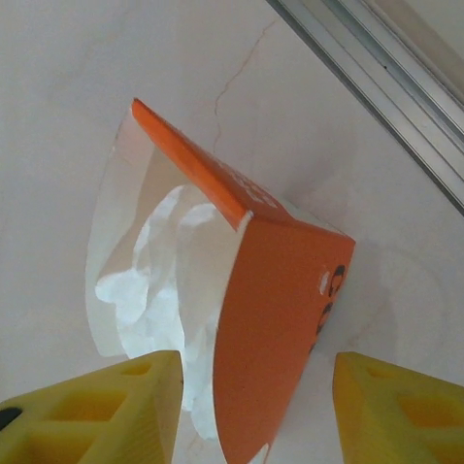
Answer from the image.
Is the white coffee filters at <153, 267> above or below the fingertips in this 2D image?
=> above
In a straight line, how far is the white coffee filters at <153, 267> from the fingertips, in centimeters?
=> 4.3
